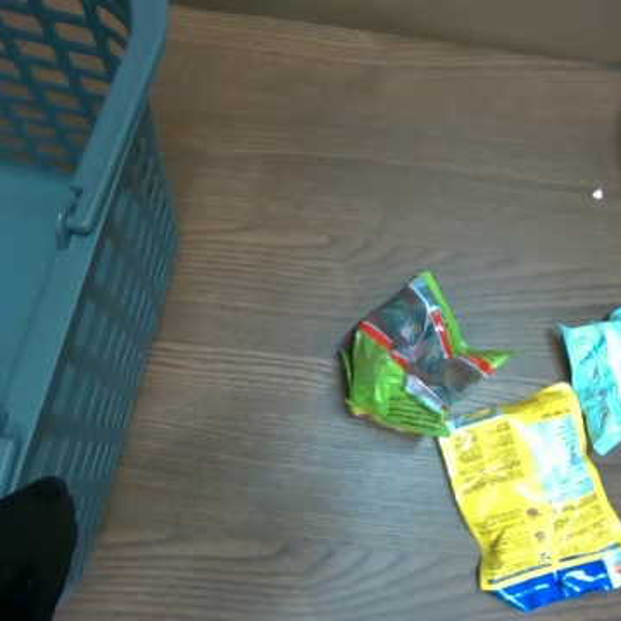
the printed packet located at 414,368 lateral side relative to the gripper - right
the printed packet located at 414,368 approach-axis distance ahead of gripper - 0.333 metres
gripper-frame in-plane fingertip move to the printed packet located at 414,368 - right by 0.044 metres, down by 0.178 metres
